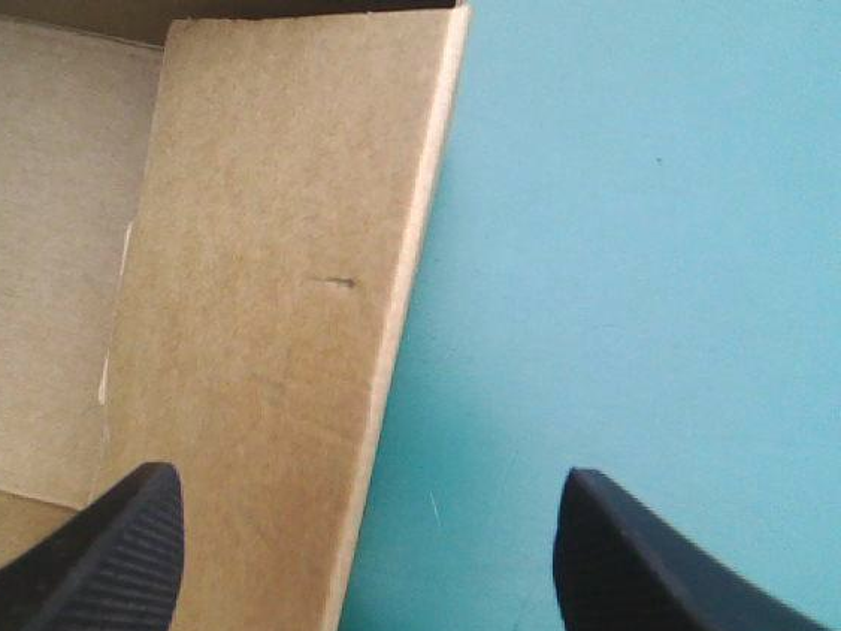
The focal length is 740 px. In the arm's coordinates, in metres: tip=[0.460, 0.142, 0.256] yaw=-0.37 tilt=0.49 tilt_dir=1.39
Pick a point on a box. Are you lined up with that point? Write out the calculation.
Box: at (151, 247)
Spot straight below the gripper: (403, 459)
Offset right in the image ≈ -0.077 m
Offset up in the image ≈ 0.067 m
Image right, in the arm's axes = (cos(yaw), sin(yaw)) = (cos(-0.37), sin(-0.37)) = (0.932, -0.362)
Image up, in the arm's axes = (-sin(yaw), cos(yaw)) = (0.362, 0.932)
Move = offset right × image right + offset up × image up = -0.077 × (0.932, -0.362) + 0.067 × (0.362, 0.932) = (-0.048, 0.090) m
Goal = tip + move = (0.460, 0.142) + (-0.048, 0.090) = (0.412, 0.232) m
Length of the move = √((-0.048)² + 0.090²) = 0.102 m
Lined up (within 0.02 m)? 0.102 ≥ 0.02, so no
